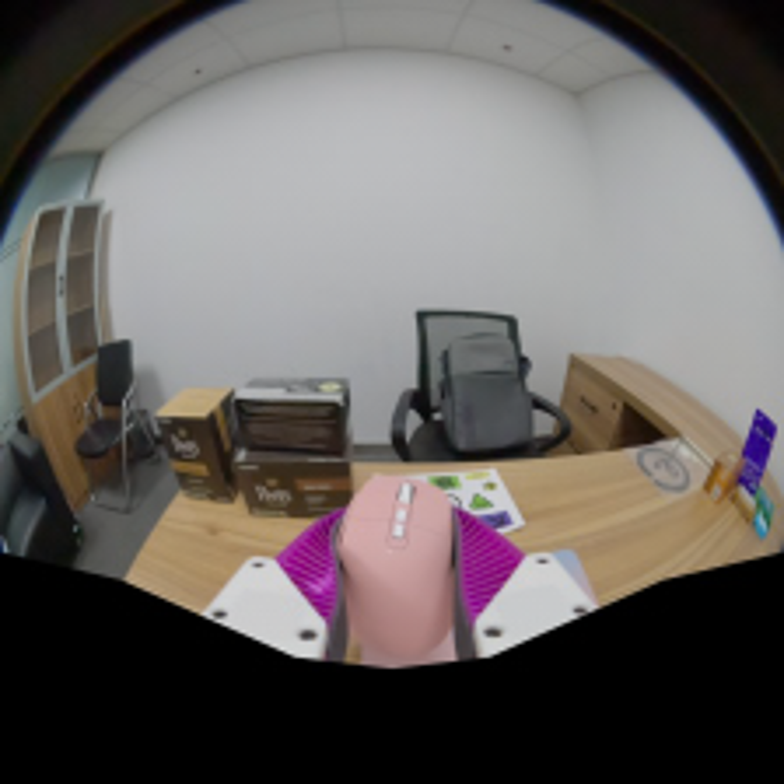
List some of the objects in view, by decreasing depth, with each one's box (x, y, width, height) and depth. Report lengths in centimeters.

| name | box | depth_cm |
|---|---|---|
| black chair | [392, 312, 178, 150] | 174.6 |
| gray backpack | [441, 332, 91, 123] | 103.3 |
| wooden cabinet | [560, 357, 105, 98] | 100.9 |
| brown cardboard box | [234, 444, 120, 74] | 35.0 |
| brown cardboard box | [158, 388, 76, 116] | 33.0 |

